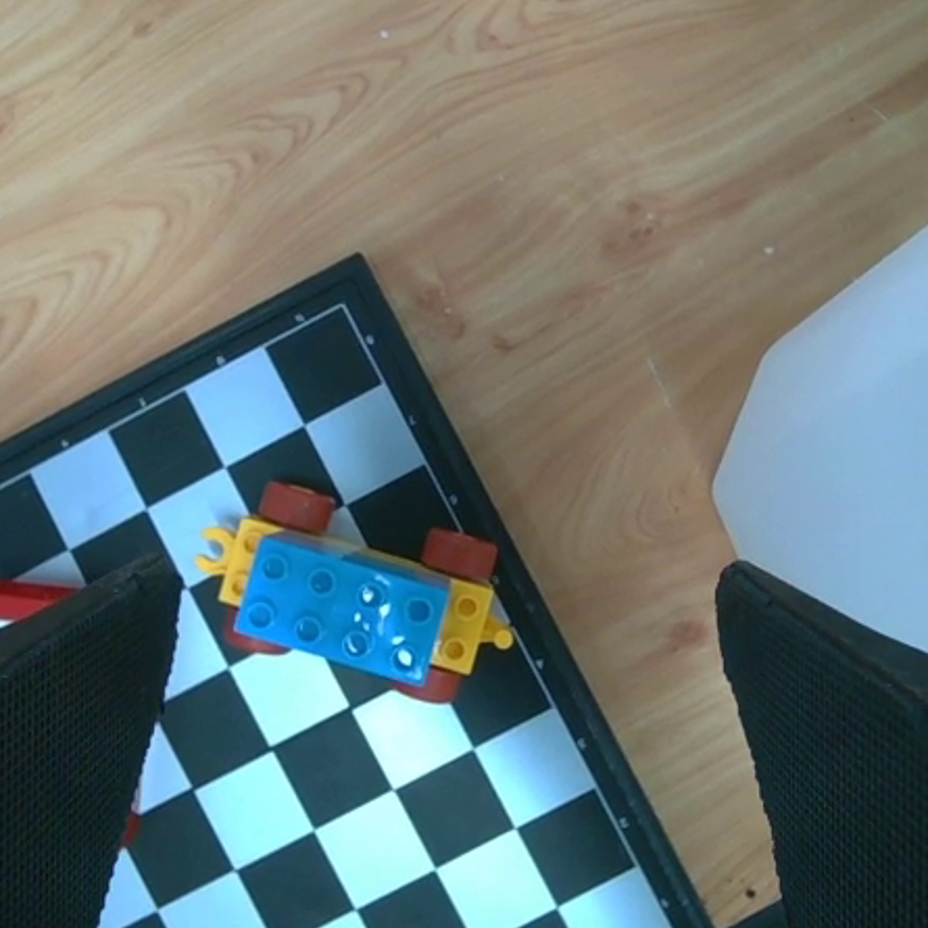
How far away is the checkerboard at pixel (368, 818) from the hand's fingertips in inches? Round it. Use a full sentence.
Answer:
Measured at the fingertips, my distance to the checkerboard is 9 in.
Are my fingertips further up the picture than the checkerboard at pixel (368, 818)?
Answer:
Yes.
